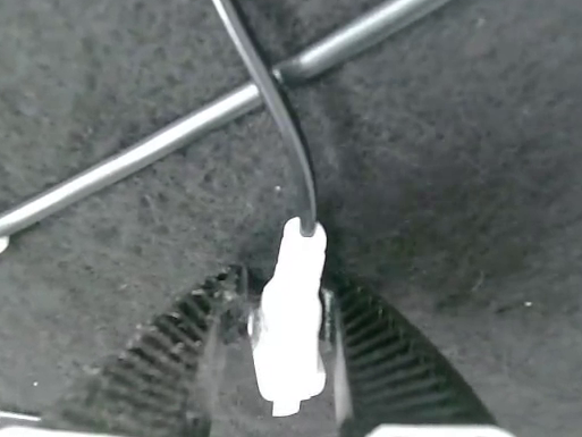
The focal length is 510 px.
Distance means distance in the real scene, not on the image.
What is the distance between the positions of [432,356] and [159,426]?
1.97 inches

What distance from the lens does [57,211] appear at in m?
0.115

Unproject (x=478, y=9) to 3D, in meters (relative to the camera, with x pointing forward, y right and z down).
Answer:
(0.079, 0.029, -0.032)

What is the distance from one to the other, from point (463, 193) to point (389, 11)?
3.9 centimetres

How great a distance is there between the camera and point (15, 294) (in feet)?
0.444

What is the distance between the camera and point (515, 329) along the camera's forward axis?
123 millimetres

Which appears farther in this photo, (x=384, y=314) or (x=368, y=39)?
(x=384, y=314)

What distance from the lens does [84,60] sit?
0.298 feet

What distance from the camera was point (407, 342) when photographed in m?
0.101

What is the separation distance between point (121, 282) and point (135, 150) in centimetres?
4.1

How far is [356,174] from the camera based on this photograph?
0.100m

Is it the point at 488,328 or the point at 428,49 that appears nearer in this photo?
the point at 428,49

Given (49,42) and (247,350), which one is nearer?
(49,42)

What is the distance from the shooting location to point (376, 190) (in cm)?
10.2

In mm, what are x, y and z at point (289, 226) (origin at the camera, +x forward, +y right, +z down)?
(109, 0, 2)

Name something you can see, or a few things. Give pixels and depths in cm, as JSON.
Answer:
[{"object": "two-prong plug", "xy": [291, 337], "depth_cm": 11.2}]

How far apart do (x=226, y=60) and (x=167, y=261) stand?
5.3cm

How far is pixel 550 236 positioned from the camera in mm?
105
